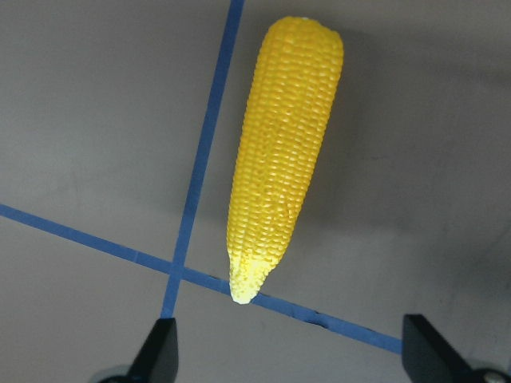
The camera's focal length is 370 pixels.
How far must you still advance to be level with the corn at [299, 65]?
approximately 6 centimeters
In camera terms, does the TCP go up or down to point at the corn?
up
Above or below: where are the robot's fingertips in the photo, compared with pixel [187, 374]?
above
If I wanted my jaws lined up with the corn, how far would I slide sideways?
1 centimeter to the right
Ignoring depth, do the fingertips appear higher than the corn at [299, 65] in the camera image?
no
